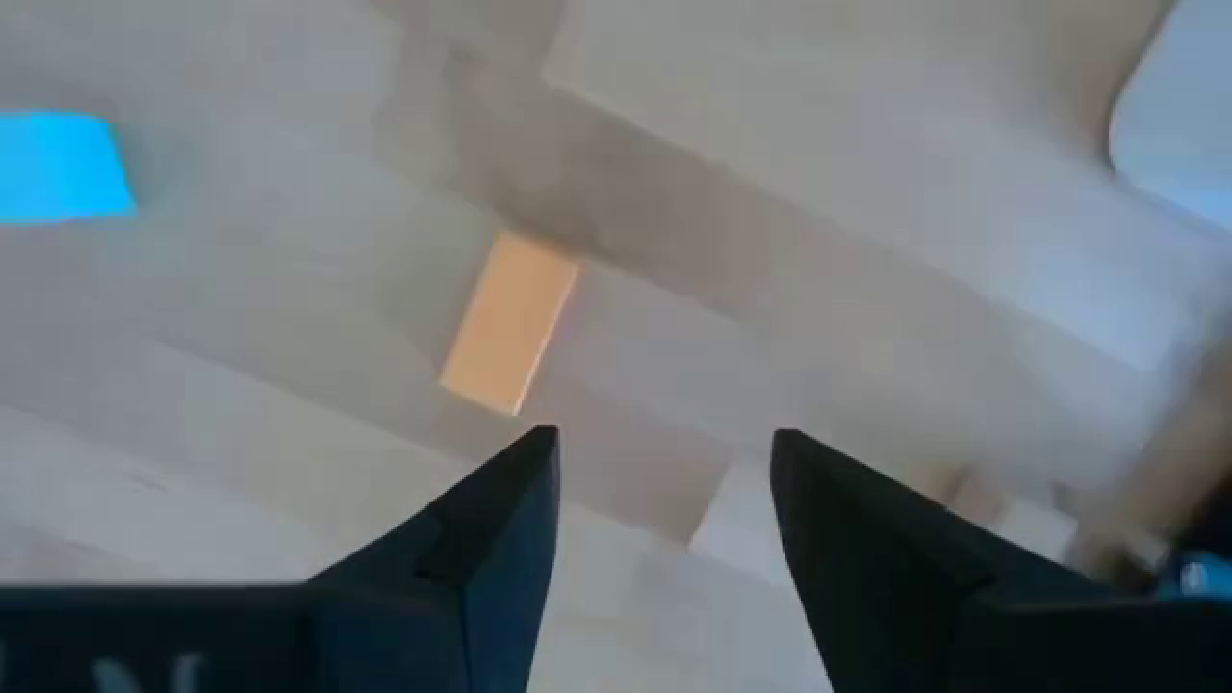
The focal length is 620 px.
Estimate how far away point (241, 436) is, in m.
0.245
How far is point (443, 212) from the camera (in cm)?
22.5
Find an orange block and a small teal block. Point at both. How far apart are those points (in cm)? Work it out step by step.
Orange block: at (528, 278), depth ≈ 21.7 cm
Small teal block: at (62, 166), depth ≈ 19.2 cm
Offset in the image plane ≈ 14.6 cm
Depth offset = 21.7 − 19.2 = 2.5 cm
Total distance = √(offset in the image plane² + depth offset²) = √(14.6² + 2.5²) = 14.8 cm
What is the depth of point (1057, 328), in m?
0.240
